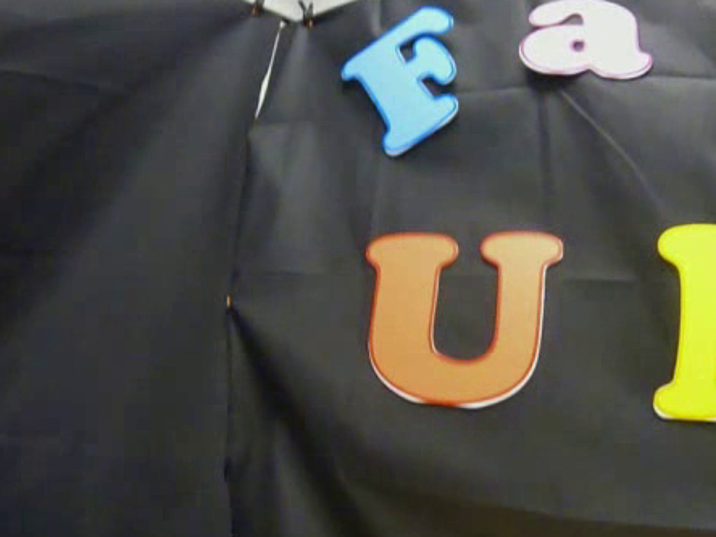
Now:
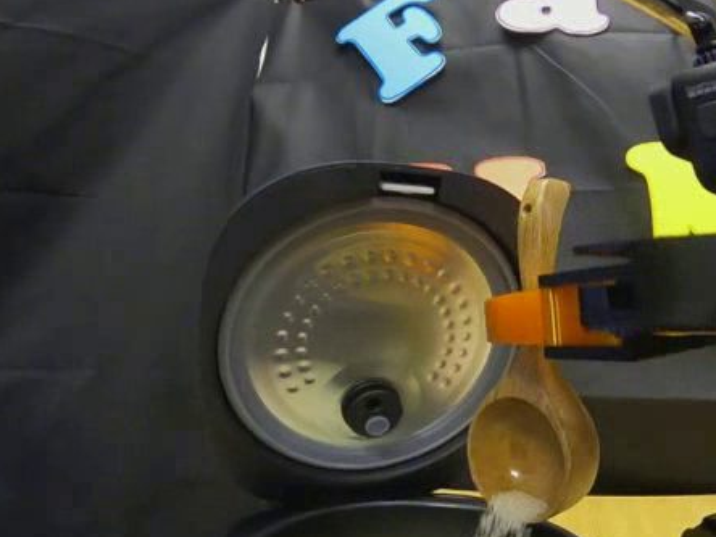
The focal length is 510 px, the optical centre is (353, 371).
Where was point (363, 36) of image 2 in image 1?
[370, 71]
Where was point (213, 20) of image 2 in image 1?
[209, 49]
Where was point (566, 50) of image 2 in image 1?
[599, 98]
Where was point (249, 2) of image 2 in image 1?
[251, 26]
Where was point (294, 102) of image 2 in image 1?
[292, 148]
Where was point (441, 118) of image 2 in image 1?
[449, 178]
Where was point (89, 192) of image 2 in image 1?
[65, 253]
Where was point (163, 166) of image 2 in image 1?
[147, 222]
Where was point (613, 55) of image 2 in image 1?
[654, 106]
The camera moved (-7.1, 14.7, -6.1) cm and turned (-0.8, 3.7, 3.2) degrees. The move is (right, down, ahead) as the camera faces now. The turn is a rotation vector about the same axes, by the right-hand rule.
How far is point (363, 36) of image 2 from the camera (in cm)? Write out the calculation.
Match in image 1: (370, 71)
Lens distortion: too large to triangulate
Depth by eye ≈ 83.7 cm
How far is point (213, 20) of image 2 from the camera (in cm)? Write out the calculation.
Match in image 1: (209, 49)
Lens distortion: too large to triangulate
Depth by eye ≈ 83.2 cm
